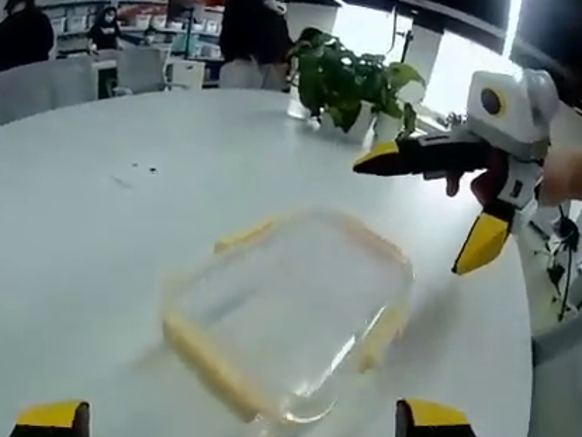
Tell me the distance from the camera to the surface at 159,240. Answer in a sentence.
I'd estimate 28.3 cm.
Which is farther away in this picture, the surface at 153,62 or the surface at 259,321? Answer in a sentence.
The farther one is the surface at 153,62.
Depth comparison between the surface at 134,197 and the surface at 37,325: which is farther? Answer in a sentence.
The farther one is the surface at 134,197.
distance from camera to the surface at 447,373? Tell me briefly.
22.8 cm from the camera.
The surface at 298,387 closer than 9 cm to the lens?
no
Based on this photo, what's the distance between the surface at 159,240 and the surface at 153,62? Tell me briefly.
292.3 cm or so.
